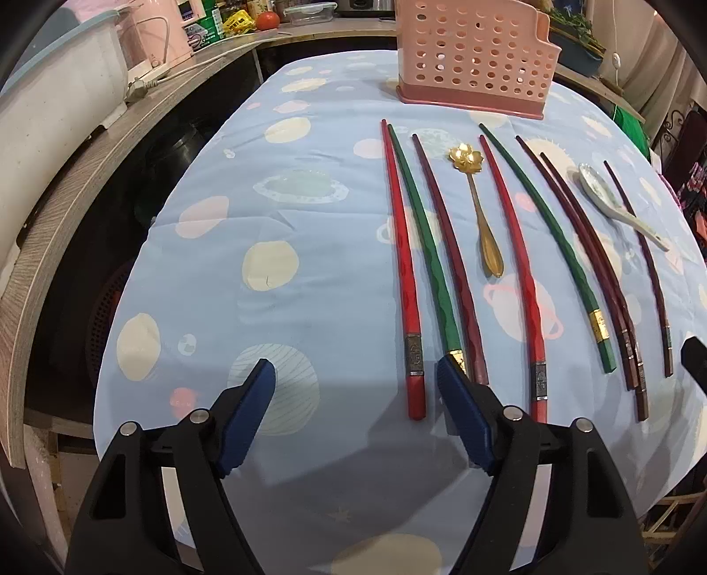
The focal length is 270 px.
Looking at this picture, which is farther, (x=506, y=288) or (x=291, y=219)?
(x=291, y=219)

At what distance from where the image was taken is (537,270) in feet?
0.456

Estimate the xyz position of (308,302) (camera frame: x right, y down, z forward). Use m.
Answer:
(-0.024, 0.008, 0.141)

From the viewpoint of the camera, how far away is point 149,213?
0.416m

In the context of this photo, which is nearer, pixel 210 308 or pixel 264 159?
pixel 210 308

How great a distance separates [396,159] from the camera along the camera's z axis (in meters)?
0.191

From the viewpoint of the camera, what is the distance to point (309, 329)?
0.134 metres

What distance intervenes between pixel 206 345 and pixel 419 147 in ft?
0.684

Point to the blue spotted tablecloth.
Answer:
[274,309]

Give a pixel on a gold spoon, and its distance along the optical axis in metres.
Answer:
(479,207), 0.164 metres

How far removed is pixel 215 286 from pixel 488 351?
0.517ft

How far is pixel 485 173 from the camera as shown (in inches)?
7.11

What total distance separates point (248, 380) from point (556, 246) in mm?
195

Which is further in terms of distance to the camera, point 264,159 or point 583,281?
point 264,159

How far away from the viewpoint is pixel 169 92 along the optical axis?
0.677 feet

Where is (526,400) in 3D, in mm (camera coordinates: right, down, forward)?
(85, 56, 107)

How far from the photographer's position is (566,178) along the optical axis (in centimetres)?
17.6

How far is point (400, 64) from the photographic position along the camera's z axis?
22.5cm

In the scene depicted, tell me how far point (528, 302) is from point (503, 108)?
0.245 m

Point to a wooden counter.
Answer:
(66, 212)
